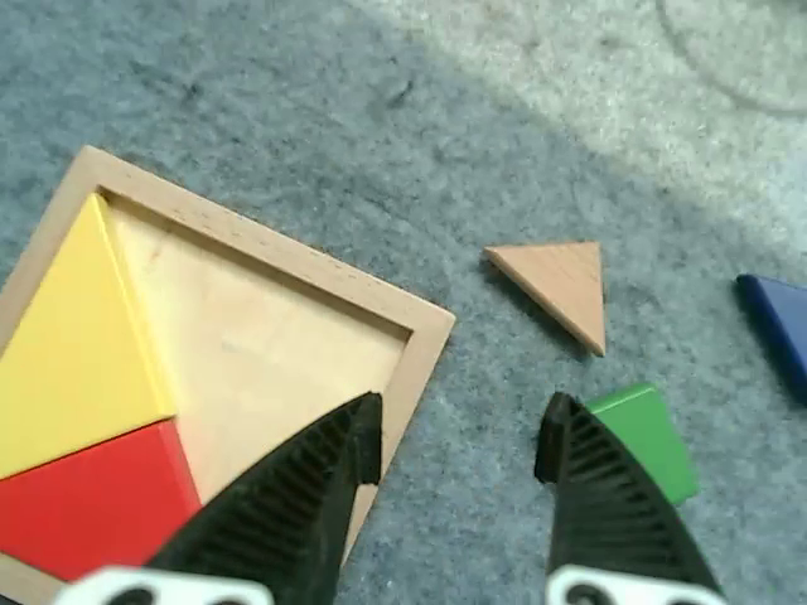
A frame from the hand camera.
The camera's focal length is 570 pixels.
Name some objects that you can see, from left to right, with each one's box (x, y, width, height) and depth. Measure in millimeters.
1. yellow triangle block: [0, 194, 174, 285]; 161 mm
2. red triangle block: [0, 420, 200, 161]; 158 mm
3. wooden puzzle tray: [0, 147, 454, 458]; 171 mm
4. wooden triangle block: [485, 242, 120, 115]; 170 mm
5. green block: [586, 383, 111, 121]; 167 mm
6. blue block: [736, 275, 71, 128]; 173 mm

